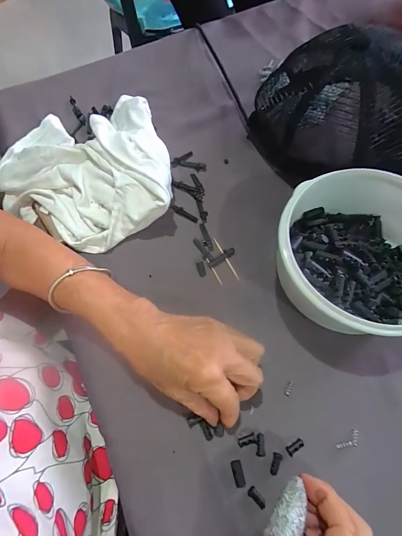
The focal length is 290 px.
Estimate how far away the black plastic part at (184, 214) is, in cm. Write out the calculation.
Opposite edges: (170, 206), (198, 220)
Real span ≈ 3.9 cm
Span in the image = √((198 − 170)² + (220 − 206)²) = 31 px
Distance from the camera = focal length × real span / span in the image = 290 × 3.9 / 31 = 36.5 cm
